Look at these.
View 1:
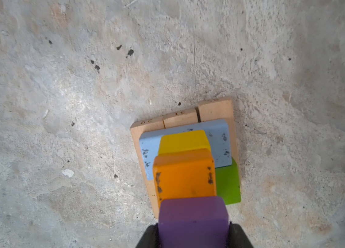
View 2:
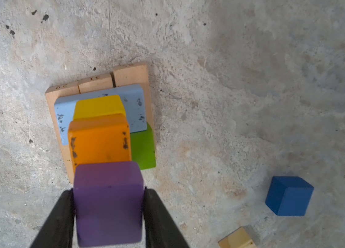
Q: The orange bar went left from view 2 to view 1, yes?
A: no
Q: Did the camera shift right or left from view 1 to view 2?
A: right
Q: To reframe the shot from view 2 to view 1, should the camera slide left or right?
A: left
